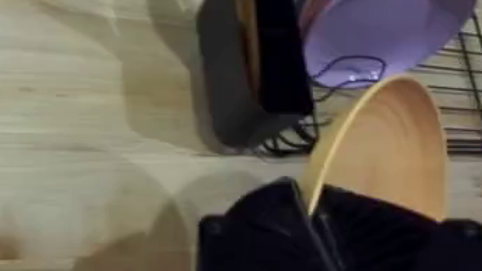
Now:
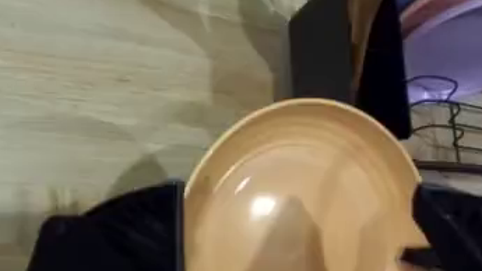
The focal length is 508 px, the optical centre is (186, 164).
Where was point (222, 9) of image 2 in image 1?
[129, 10]
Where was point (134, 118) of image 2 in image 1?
[40, 126]
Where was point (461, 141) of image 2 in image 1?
hidden
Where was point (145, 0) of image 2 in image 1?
[46, 8]
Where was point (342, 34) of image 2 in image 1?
[232, 17]
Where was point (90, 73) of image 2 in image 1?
out of view
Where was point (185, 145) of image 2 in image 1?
[97, 149]
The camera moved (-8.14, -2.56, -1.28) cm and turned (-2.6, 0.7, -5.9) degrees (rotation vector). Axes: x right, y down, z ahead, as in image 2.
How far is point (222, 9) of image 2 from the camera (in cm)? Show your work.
Match in image 1: (129, 10)
Lens distortion: small
Corrected for the turn = (129, 10) rotated by (2.6, -0.7, 5.9) degrees = (139, -21)
Shift in x = 139 − 222 = -83 px
Pixels from centre = 139 − 186 = -47 px
Depth = (focal length × move right − pixels from centre × move ahead) ÷ shift = (508 × (-8.14) − (-47) × (-1.28)) ÷ (-83) = (-4135.12 − 60.16) ÷ (-83) = -4195.28 ÷ (-83) = 50.5 cm
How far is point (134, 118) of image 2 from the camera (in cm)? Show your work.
Match in image 1: (40, 126)
Lens distortion: small
Corrected for the turn = (40, 126) rotated by (2.6, -0.7, 5.9) degrees = (38, 87)
Shift in x = 38 − 134 = -96 px
Pixels from centre = 38 − 186 = -148 px
Depth = (focal length × move right − pixels from centre × move ahead) ÷ shift = (508 × (-8.14) − (-148) × (-1.28)) ÷ (-96) = (-4135.12 − 189.44) ÷ (-96) = -4324.56 ÷ (-96) = 45.0 cm
